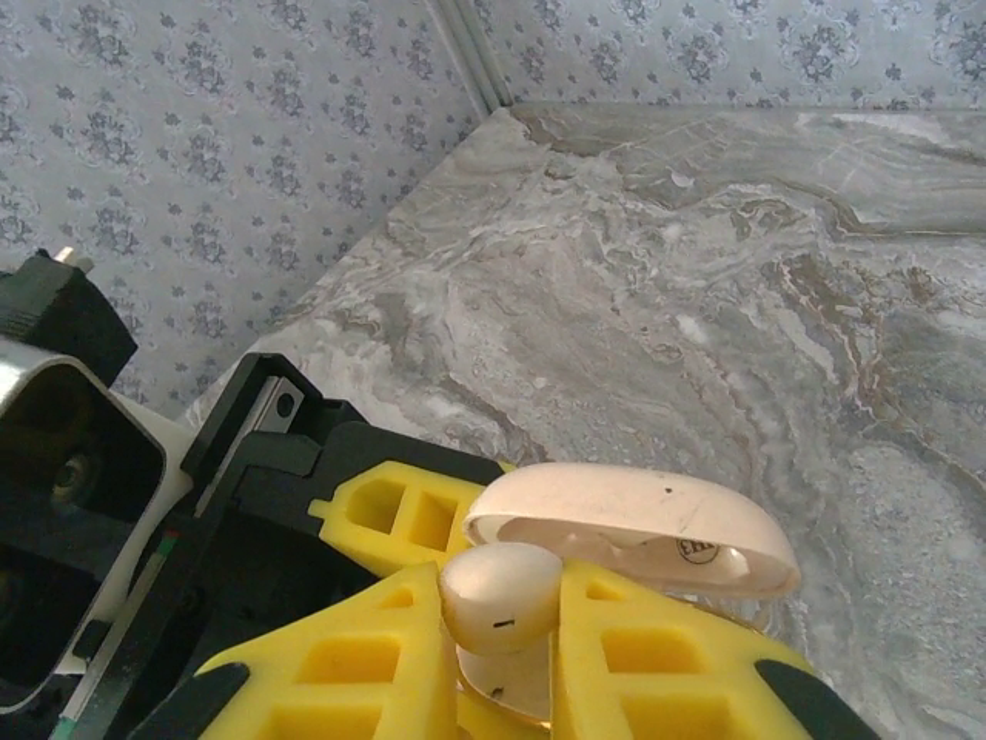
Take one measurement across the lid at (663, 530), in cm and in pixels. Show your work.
Real span ≈ 4.8 cm
Edge pixels: (489, 487), (796, 563)
Span in pixels = √((796 - 489)² + (563 - 487)²) = 316 px
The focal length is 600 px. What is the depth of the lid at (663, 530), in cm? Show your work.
Depth = focal length × real span / span in pixels = 600 × 4.8 / 316 = 9.1 cm
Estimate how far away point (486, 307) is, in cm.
53.4
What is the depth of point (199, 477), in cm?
13.5
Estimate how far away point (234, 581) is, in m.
0.125
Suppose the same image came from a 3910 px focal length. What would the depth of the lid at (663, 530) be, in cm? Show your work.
Depth = focal length × real span / span in pixels = 3910 × 4.8 / 316 = 59.4 cm
